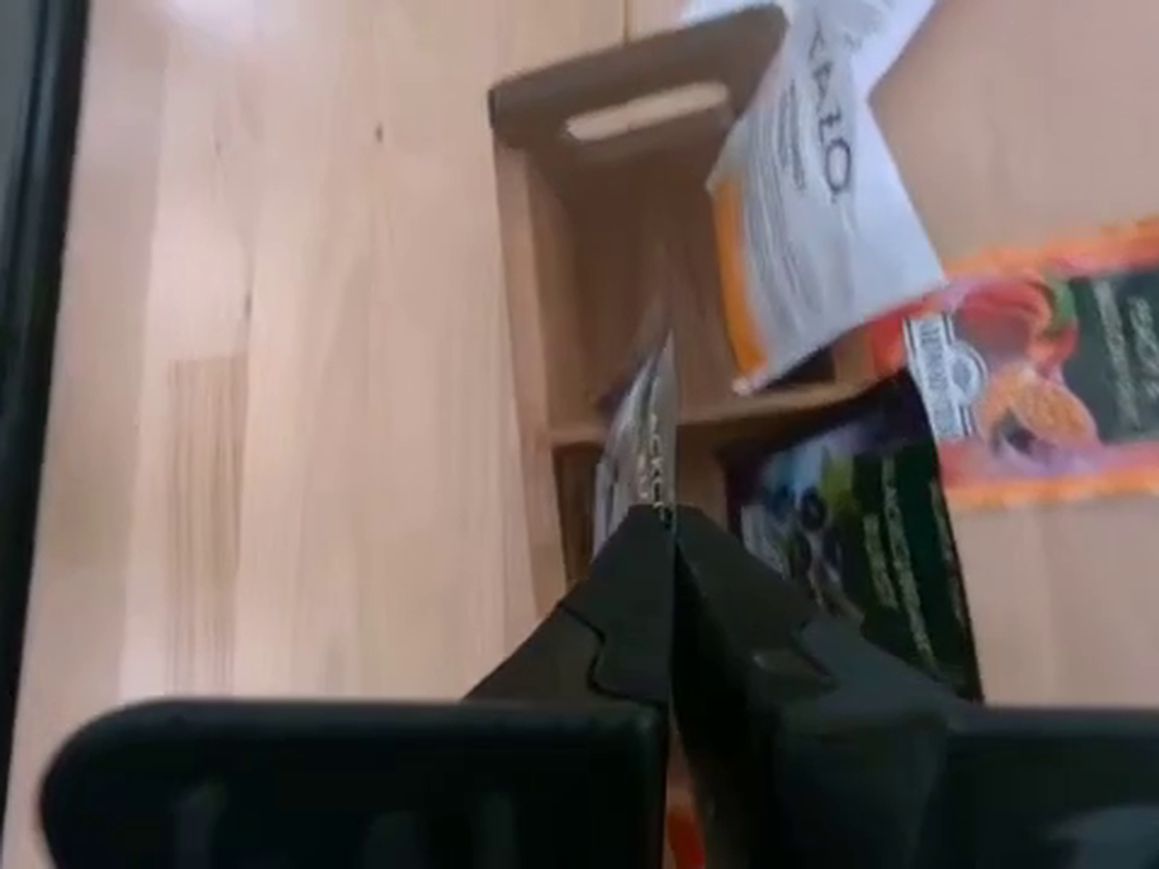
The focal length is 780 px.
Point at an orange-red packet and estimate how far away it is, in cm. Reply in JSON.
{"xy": [1053, 351], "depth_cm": 19.1}
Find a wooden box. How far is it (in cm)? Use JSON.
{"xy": [614, 121], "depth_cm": 19.1}
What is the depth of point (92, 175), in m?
0.31
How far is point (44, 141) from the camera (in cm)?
31.6
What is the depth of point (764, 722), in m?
0.06
